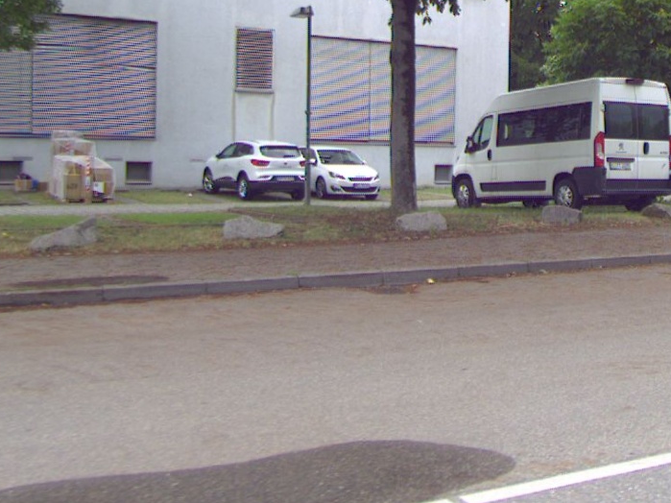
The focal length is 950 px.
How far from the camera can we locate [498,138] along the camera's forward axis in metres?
19.2

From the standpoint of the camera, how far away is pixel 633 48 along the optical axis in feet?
65.6

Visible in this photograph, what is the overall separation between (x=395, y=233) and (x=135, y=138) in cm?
1783

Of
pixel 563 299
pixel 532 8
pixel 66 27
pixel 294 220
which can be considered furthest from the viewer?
pixel 532 8

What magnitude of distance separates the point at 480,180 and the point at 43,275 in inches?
469

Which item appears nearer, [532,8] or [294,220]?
[294,220]

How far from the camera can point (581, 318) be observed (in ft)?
26.0

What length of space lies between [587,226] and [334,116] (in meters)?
18.7

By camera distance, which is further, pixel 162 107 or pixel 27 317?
pixel 162 107

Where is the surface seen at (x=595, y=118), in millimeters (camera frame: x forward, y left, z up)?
(16585, -4714, 2297)

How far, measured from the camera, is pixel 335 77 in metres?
31.9

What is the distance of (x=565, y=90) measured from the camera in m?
17.2

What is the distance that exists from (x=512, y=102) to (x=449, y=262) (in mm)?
8514

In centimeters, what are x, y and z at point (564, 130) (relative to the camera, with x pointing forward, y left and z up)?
(1725, -431, 217)

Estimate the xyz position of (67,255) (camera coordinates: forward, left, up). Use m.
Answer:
(10.73, 2.86, -0.02)

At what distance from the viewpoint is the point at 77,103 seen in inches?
1122

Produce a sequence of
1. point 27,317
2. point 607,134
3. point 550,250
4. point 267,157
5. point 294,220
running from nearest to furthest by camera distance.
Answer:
point 27,317 < point 550,250 < point 294,220 < point 607,134 < point 267,157

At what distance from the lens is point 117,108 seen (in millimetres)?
28993

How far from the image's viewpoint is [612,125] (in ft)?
54.8

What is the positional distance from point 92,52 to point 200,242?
719 inches

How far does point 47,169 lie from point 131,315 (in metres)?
17.7

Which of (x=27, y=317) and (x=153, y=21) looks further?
(x=153, y=21)

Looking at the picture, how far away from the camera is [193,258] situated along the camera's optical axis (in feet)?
34.7
